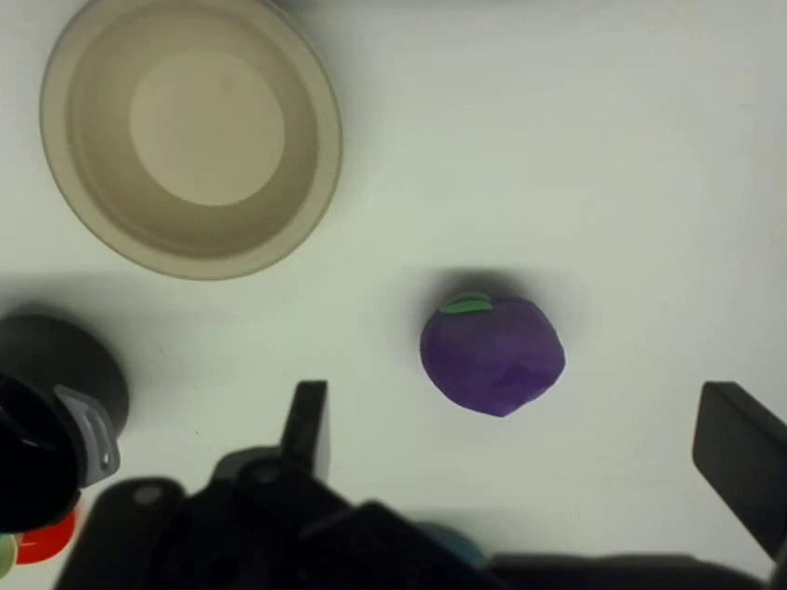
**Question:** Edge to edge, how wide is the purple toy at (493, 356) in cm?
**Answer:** Approximately 7.8 cm.

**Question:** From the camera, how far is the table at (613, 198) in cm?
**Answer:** The depth is 40.5 cm.

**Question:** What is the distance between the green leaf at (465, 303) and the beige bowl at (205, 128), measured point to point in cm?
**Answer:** 18.0 cm

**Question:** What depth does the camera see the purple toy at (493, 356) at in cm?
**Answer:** Maybe 37.7 cm.

